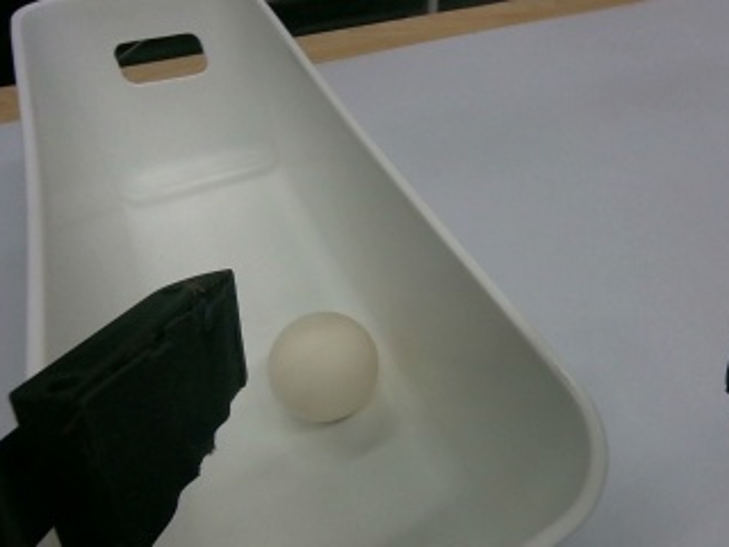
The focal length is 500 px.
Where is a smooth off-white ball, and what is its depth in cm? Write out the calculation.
Position in the image: (324, 358)
Edges: (269, 366), (377, 366)
Span in the image = 377 - 269 = 108 px
True span ~ 3.8 cm
Distance from the camera = focal length * true span / span in the image = 500 * 3.8 / 108 = 17.6 cm
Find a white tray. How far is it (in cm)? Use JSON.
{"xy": [206, 172], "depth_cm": 28.5}
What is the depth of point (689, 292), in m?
0.253
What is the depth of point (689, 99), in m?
0.390
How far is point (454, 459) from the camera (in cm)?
18.2
